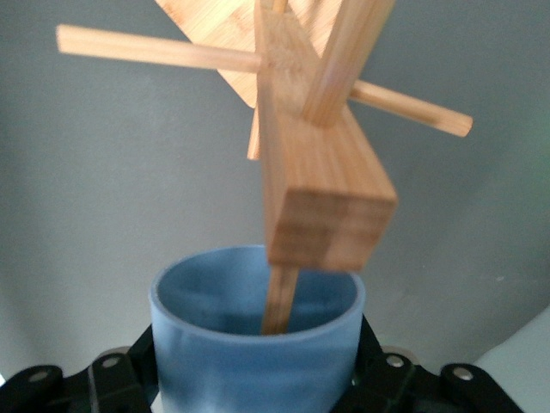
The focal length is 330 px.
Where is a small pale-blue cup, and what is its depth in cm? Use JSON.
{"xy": [220, 367], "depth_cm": 9.0}
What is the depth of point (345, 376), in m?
0.105
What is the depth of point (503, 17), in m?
0.356
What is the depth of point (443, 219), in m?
0.543
